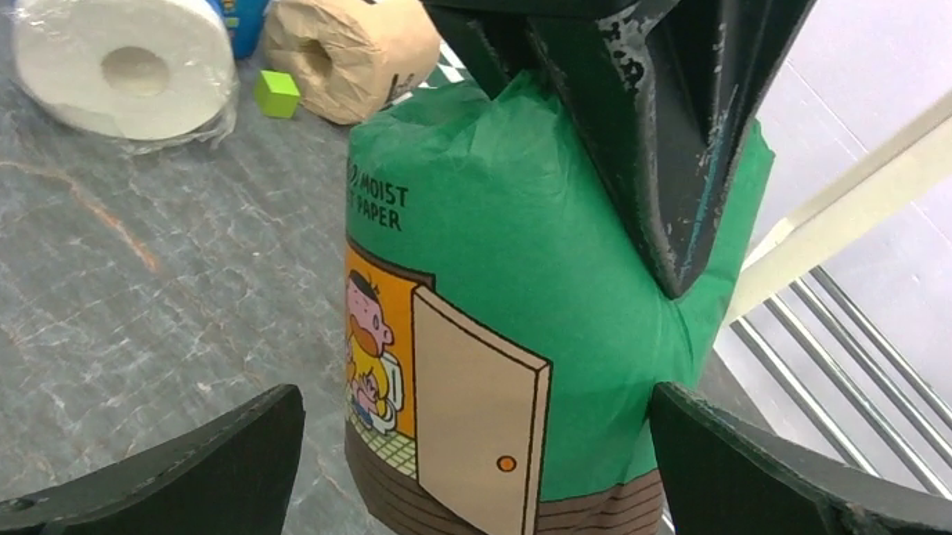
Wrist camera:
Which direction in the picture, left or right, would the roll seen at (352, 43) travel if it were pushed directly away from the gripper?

Left.

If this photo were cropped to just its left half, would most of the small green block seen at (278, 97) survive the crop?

Yes.

